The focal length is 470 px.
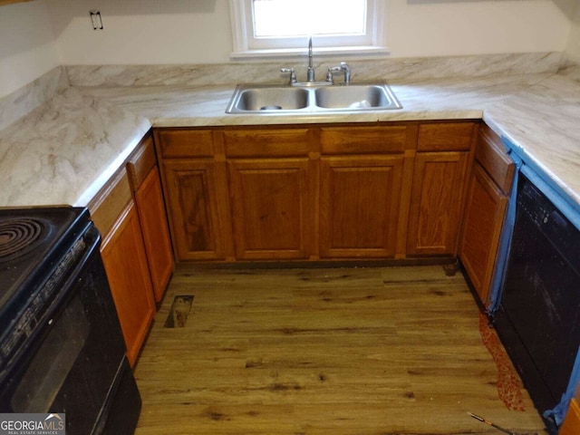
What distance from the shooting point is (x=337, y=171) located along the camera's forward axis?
2283mm

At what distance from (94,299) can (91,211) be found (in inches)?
12.1

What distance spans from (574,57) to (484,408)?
1.88m

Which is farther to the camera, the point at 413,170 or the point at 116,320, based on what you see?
the point at 413,170

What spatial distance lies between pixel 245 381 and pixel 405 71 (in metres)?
1.83

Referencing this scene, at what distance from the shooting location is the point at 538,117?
198 centimetres

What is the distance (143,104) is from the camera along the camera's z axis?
2318 millimetres

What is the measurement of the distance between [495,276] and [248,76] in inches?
64.9

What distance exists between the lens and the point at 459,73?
8.54ft

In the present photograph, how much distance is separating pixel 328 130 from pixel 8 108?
1427 mm

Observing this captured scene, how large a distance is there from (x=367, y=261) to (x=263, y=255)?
581mm

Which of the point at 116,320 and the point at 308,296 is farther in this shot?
the point at 308,296

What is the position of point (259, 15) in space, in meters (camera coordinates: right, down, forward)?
(-0.17, -1.12, 2.61)

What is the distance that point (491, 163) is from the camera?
2.04 metres

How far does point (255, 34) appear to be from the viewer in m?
2.63

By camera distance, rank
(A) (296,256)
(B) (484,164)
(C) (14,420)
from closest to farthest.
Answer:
1. (C) (14,420)
2. (B) (484,164)
3. (A) (296,256)

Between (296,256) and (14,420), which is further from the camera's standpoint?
(296,256)

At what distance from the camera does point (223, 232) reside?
8.05 ft

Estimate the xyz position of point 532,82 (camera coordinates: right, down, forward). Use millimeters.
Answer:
(1273, -711, 2463)

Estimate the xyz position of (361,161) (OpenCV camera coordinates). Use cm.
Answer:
(34, -27, 225)

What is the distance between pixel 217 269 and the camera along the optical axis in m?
2.64

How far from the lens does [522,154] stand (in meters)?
1.72

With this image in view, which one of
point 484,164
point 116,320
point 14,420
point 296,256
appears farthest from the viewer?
point 296,256
